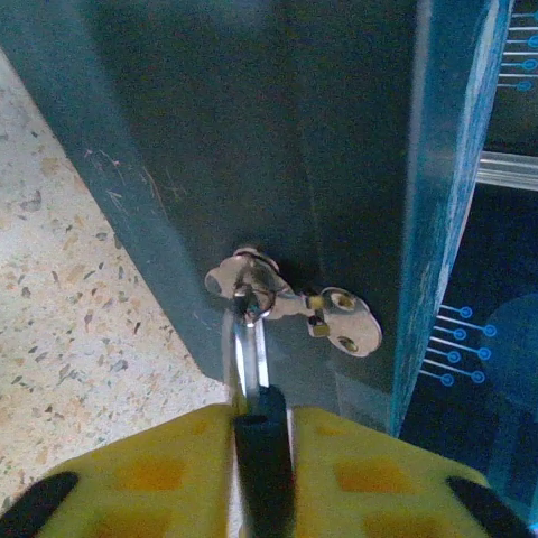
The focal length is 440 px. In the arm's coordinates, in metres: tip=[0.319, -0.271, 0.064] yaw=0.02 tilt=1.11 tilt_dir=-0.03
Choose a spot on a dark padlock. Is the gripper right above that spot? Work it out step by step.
Dark padlock: pixel (263, 462)
Spot straight below the gripper: (84, 354)
Error right in the picture ≈ -0.008 m, after correcting for the viewing angle (in raw pixels, the point is right of the landing spot)
Error up in the picture ≈ 0.003 m
Picture right, in the arm's axes = (cos(yaw), sin(yaw)) = (cos(0.02), sin(0.02)) = (1.000, 0.020)
Picture up, in the arm's axes = (-sin(yaw), cos(yaw)) = (-0.020, 1.000)
Move = error right · picture right + error up · picture up = -0.008 · (1.000, 0.020) + 0.003 · (-0.020, 1.000) = (-0.008, 0.003) m
New position = tip + move = (0.319, -0.271) + (-0.008, 0.003) = (0.311, -0.268) m
Distance to move = √((-0.008)² + 0.003²) = 0.009 m
Lined up (within 0.02 m)? 0.009 < 0.02, so yes
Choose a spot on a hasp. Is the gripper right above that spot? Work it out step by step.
Hasp: pixel (258, 280)
Spot straight below the gripper: (84, 354)
Error right in the picture ≈ 0.013 m
Error up in the picture ≈ 0.029 m
Picture right, in the arm's axes = (cos(yaw), sin(yaw)) = (cos(0.02), sin(0.02)) = (1.000, 0.020)
Picture up, in the arm's axes = (-sin(yaw), cos(yaw)) = (-0.020, 1.000)
Move = error right · picture right + error up · picture up = 0.013 · (1.000, 0.020) + 0.029 · (-0.020, 1.000) = (0.012, 0.029) m
New position = tip + move = (0.319, -0.271) + (0.012, 0.029) = (0.331, -0.242) m
Distance to move = √(0.012² + 0.029²) = 0.031 m
Lined up (within 0.02 m)? 0.031 ≥ 0.02, so no
